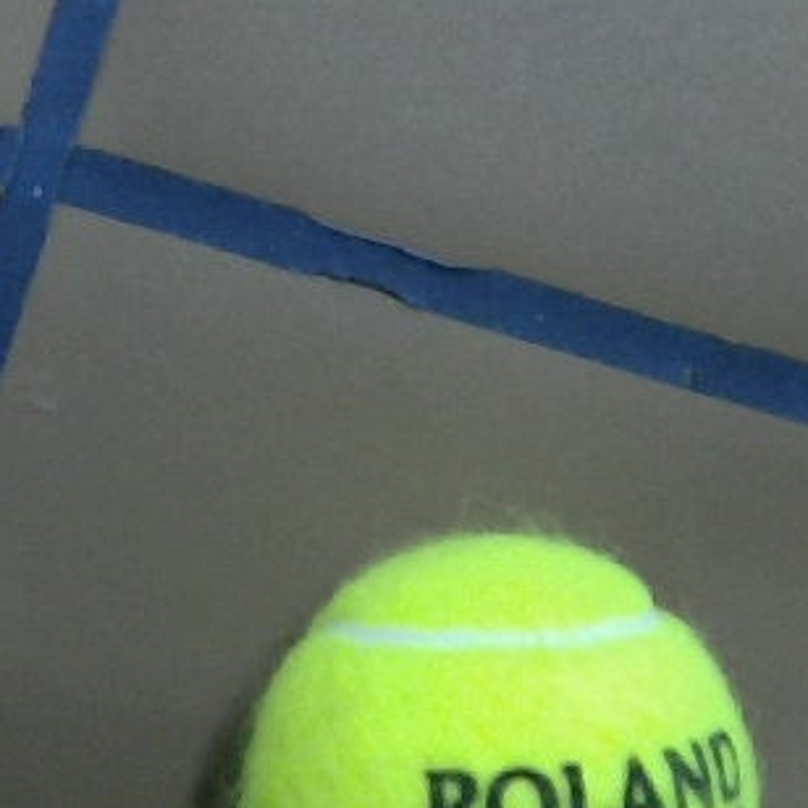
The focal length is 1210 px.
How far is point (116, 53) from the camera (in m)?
0.200
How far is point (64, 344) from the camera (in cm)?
19.8
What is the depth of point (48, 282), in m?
0.198
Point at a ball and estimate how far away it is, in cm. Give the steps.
Pixel: (489, 709)
Edge pixels: (258, 705), (735, 705)
Apparent size = 735 − 258 = 477 px
True size ≈ 6.2 cm
Distance from the camera = focal length × true size ÷ apparent size = 1210 × 6.2 ÷ 477 = 15.7 cm
